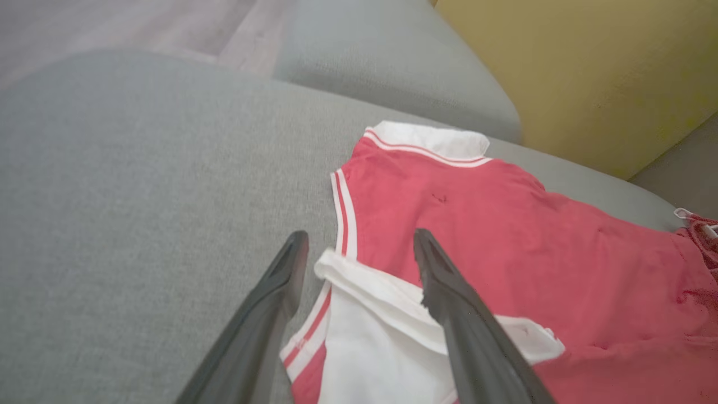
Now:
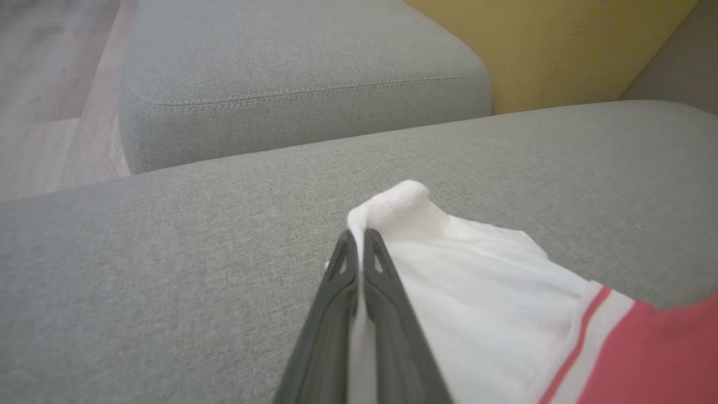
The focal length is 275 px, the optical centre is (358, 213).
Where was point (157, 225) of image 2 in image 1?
[325, 102]
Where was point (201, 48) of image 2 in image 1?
[345, 41]
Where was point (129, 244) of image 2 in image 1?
[314, 103]
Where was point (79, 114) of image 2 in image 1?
[217, 55]
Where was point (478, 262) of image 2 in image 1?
[455, 161]
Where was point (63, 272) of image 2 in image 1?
[289, 100]
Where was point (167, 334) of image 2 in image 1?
[330, 129]
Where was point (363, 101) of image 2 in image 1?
[427, 107]
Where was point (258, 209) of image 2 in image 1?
[367, 114]
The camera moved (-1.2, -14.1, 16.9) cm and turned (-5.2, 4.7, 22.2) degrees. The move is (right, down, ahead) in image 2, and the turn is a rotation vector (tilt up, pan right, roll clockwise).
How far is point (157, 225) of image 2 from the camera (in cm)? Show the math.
Same point in image 1: (325, 102)
Lens distortion: small
Without the rotation = (325, 102) rotated by (5.2, -4.7, -22.2) degrees = (253, 97)
Disparity in y = 97 - 225 = -128 px
Pixels from centre = 97 - 213 = -116 px
Depth = (focal length · move down - pixels from centre · move ahead) / disparity = (275 · (-14.1) - (-116) · 16.9) / (-128) = (-3877.5 - (-1960.4)) / (-128) = -1917.1 / (-128) = 15.0 cm
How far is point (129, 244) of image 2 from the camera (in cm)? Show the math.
Same point in image 1: (314, 103)
Lens distortion: small
Without the rotation = (314, 103) rotated by (5.2, -4.7, -22.2) degrees = (243, 102)
Disparity in y = 102 - 244 = -142 px
Pixels from centre = 102 - 213 = -111 px
Depth = (focal length · move down - pixels from centre · move ahead) / disparity = (275 · (-14.1) - (-111) · 16.9) / (-142) = (-3877.5 - (-1875.9)) / (-142) = -2001.6 / (-142) = 14.1 cm
